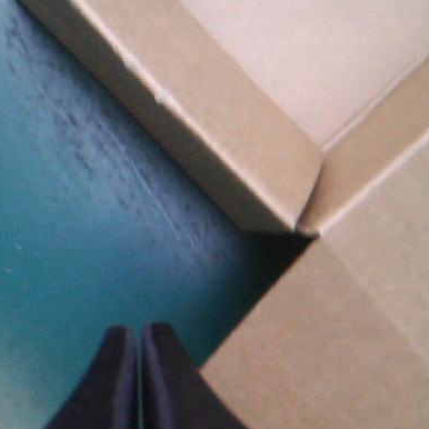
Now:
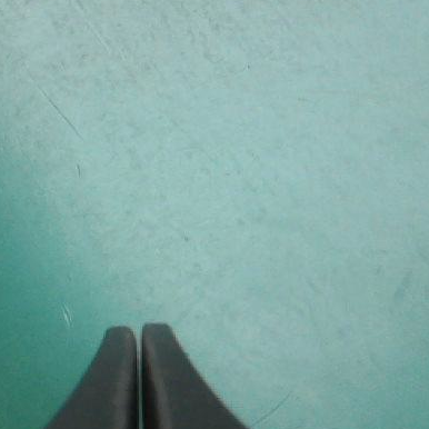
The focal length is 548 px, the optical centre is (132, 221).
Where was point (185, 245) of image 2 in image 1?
out of view
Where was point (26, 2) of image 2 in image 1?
[92, 184]
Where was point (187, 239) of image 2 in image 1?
out of view
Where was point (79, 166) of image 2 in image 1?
hidden
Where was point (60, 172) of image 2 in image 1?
hidden
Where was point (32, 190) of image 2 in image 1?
hidden
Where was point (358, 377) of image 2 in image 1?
out of view
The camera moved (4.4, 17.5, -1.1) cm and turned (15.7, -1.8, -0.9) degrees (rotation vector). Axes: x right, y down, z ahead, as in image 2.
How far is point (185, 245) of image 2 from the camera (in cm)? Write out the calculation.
Match in image 1: out of view, so can't triangulate
Depth ≈ 24.4 cm
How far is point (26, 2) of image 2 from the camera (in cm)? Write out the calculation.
Match in image 1: (92, 184)
Lens distortion: small
With the camera's turn undone = (92, 184) rotated by (-15.7, 1.8, 0.9) degrees = (108, 335)
Disparity in y = 335 - 2 = 333 px
Pixels from centre = 335 - 221 = 114 px
Depth = (focal length × move down - pixels from centre × move ahead) / disparity = (548 × 17.5 - 114 × (-1.1)) / 333 = (9590 - (-125.4)) / 333 = 9715.4 / 333 = 29.2 cm
